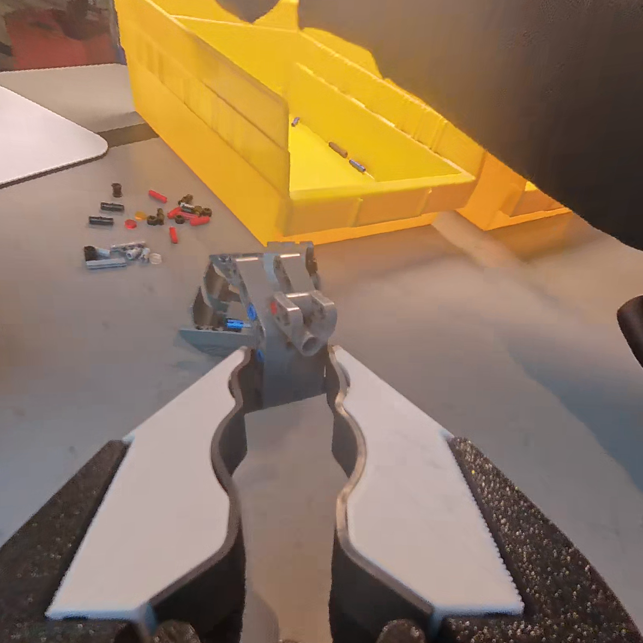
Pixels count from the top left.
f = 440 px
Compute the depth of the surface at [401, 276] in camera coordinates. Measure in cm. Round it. About 37 centimetres from the camera.
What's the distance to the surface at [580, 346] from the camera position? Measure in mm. Close to 354 millimetres.
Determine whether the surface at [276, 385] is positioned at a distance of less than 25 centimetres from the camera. Yes
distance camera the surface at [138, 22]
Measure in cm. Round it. Somewhere near 40 centimetres.
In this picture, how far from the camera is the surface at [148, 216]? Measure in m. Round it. That's 0.33 metres.
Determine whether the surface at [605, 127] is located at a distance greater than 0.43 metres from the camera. No
